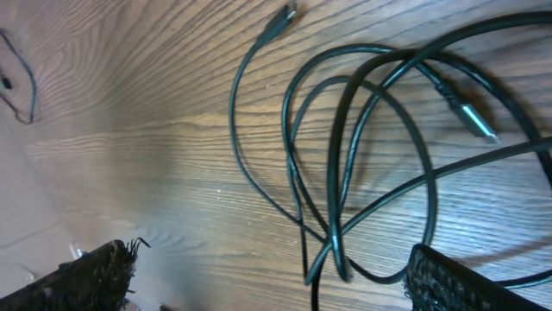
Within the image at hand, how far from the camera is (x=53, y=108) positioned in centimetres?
48.9

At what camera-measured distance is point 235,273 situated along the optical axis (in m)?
0.354

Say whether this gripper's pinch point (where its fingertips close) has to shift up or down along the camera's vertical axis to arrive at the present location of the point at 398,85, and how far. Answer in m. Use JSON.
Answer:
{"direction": "up", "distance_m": 0.075}

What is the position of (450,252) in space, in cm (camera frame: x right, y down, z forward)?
(11.8, 6.6, 18.5)

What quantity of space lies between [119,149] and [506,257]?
0.437 metres

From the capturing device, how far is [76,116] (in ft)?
1.462

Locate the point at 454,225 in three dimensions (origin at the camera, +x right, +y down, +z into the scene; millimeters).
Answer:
(115, 46, 177)

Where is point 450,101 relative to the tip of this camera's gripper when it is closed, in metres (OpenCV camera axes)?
(0.091, -0.062, 0.048)

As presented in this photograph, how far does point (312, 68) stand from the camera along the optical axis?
0.190 meters

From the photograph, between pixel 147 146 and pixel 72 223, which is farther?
pixel 72 223

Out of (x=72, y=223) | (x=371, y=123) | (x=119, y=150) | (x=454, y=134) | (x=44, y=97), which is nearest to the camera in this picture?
(x=454, y=134)

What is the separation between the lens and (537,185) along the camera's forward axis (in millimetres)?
145

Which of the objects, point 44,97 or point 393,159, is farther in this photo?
point 44,97

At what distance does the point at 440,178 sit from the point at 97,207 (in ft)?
2.007

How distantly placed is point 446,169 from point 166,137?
0.912ft

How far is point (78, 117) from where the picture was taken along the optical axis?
0.443 m

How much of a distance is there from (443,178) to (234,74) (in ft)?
0.555

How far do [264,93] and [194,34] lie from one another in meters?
0.083

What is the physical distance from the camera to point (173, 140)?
1.035 ft

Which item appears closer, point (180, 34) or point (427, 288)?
point (427, 288)

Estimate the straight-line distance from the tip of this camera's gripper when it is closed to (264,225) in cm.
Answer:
19.2

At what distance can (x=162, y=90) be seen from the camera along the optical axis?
293 millimetres

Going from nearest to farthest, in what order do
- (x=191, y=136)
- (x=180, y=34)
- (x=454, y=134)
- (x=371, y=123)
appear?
(x=454, y=134), (x=371, y=123), (x=180, y=34), (x=191, y=136)

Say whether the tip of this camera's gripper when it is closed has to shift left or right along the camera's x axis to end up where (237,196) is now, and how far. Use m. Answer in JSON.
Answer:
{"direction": "left", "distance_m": 0.037}

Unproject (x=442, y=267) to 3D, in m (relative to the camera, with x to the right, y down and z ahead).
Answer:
(0.047, 0.032, 0.078)

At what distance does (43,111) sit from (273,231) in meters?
0.528

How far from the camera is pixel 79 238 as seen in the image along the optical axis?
753mm
